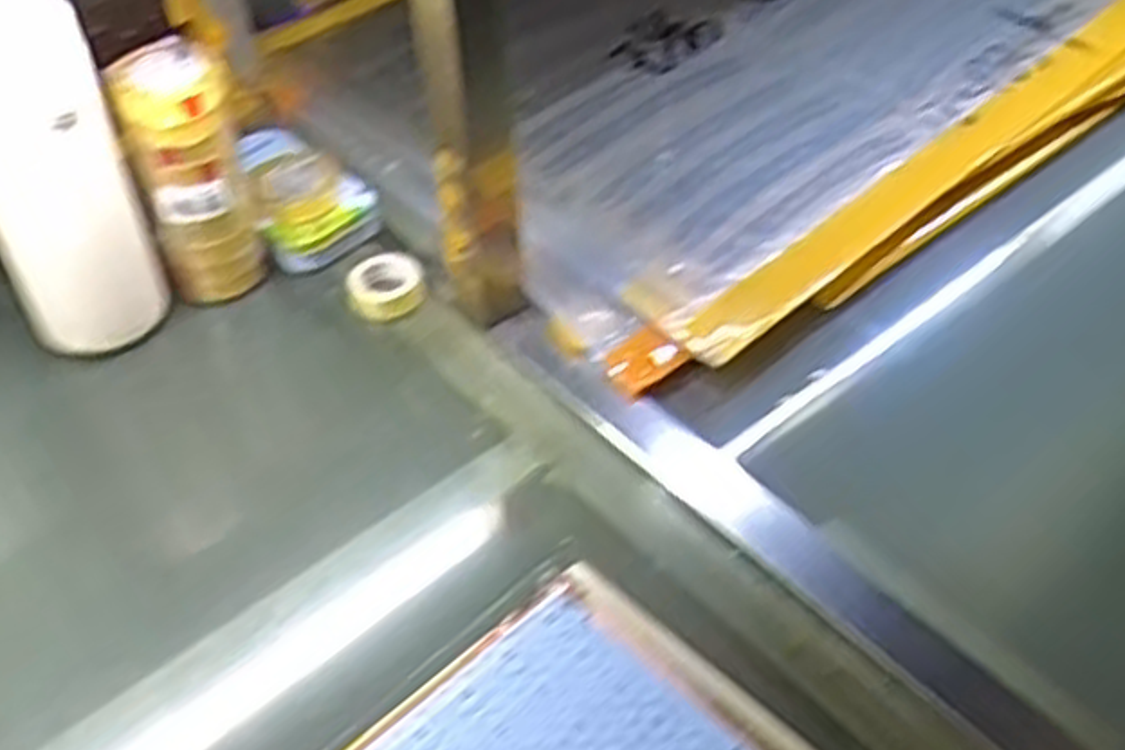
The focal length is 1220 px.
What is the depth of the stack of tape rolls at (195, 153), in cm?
64.5
